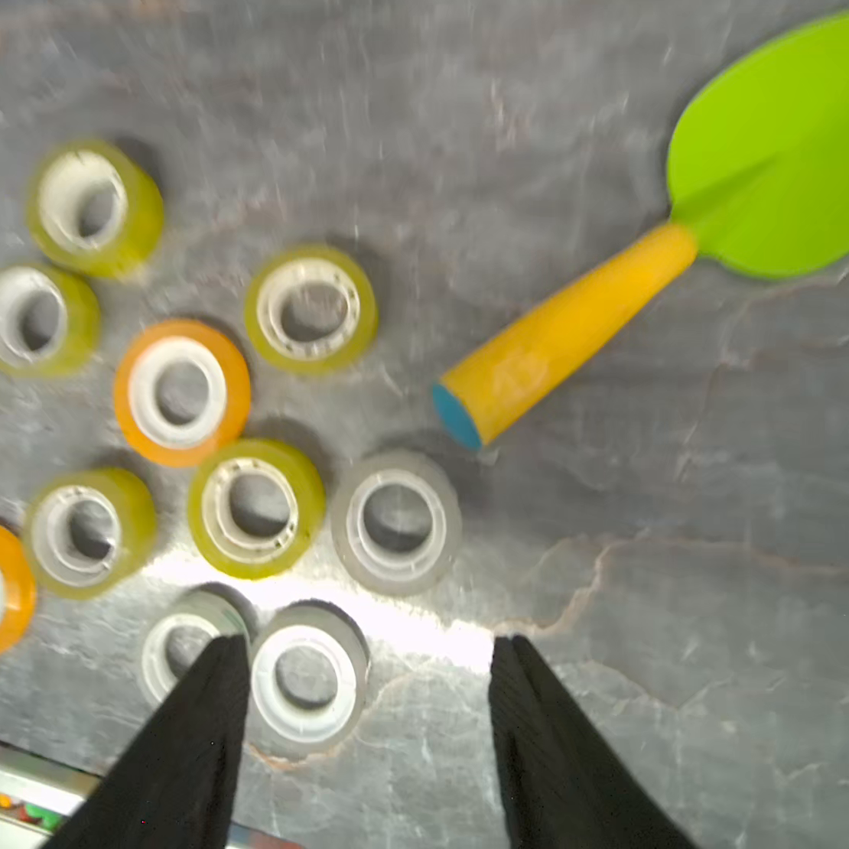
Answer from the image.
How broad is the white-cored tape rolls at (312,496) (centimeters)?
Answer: ~5.1 centimeters
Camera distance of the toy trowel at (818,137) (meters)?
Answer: ~0.181 meters
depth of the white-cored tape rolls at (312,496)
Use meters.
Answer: ~0.194 meters
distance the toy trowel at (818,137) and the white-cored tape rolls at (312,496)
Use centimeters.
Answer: ~21.6 centimeters
